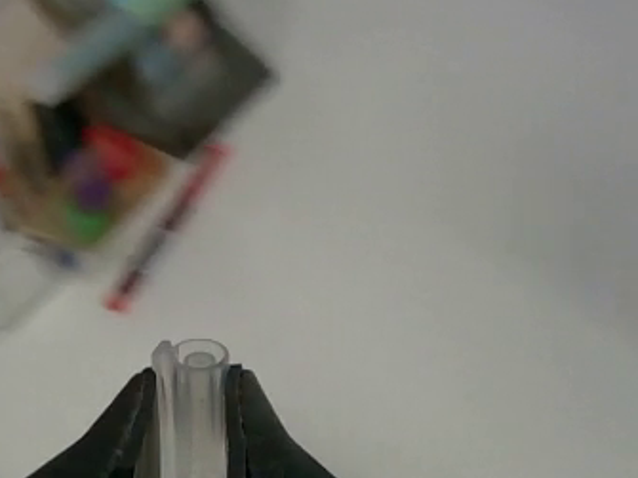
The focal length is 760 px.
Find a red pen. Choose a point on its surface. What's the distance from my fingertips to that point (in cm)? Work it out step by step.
Where the fingertips would meet: at (196, 388), depth ≈ 14.9 cm
Red pen: at (212, 153), depth ≈ 42.2 cm
Forward = object depth - fingertip depth = 42.2 - 14.9 = 27.3 cm
Right of the fingertips ≈ -0.1 cm
Down from the fingertips ≈ -9.6 cm
Distance = √(forward² + right² + down²) = √(27.3² + (-0.1)² + (-9.6)²) = 28.9 cm
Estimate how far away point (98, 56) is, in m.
0.421
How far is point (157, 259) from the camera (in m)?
0.431
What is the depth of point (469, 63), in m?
0.348
